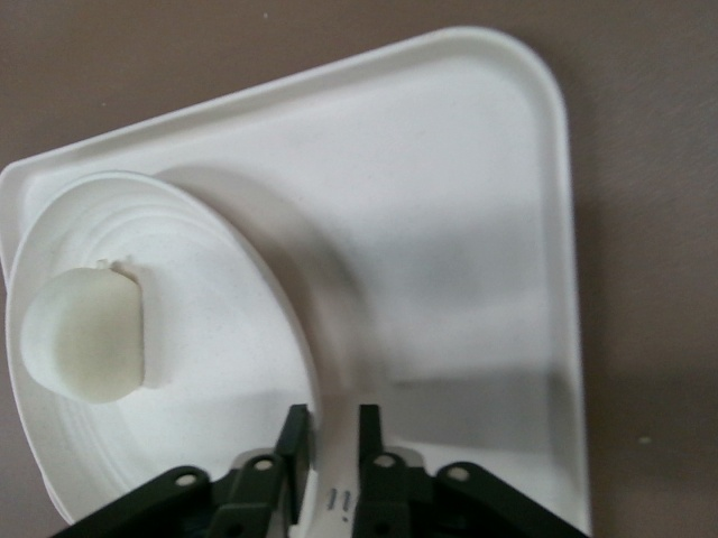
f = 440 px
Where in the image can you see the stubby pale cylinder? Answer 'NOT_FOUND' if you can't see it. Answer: (88, 334)
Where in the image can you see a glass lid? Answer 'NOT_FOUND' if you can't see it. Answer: NOT_FOUND
